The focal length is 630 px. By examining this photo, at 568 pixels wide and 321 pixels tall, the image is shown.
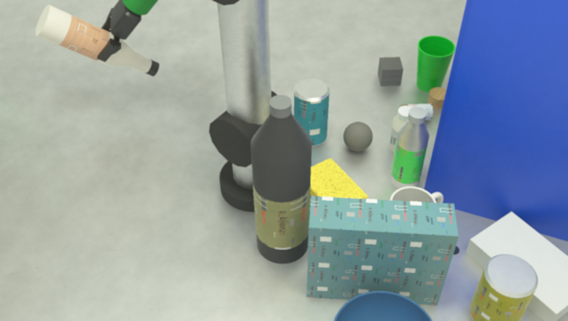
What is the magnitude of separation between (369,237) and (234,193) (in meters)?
0.31

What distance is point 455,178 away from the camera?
1.06m

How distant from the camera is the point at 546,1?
2.627 feet

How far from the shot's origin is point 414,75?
138.5 cm

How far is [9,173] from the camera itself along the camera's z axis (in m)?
1.19

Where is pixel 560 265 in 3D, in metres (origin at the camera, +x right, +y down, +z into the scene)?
(0.435, 0.165, 0.987)

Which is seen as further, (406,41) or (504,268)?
(406,41)

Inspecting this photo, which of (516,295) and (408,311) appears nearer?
(516,295)

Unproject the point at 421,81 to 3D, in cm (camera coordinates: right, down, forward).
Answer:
(29.2, -16.8, 133.2)

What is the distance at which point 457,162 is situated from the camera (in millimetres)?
1040

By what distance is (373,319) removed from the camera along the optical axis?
37.24 inches

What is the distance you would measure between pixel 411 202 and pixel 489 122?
190 mm

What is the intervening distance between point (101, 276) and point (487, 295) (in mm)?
600

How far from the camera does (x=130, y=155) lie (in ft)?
3.99

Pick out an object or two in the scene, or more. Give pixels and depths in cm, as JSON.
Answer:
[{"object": "cup", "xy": [433, 65], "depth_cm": 128.3}, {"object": "box", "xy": [379, 247], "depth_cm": 88.4}, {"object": "can", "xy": [312, 108], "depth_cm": 115.6}, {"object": "bottle", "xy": [281, 184], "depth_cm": 89.7}]

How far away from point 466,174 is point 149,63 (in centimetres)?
63.8

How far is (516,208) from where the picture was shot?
3.469ft

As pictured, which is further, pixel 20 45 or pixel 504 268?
pixel 20 45
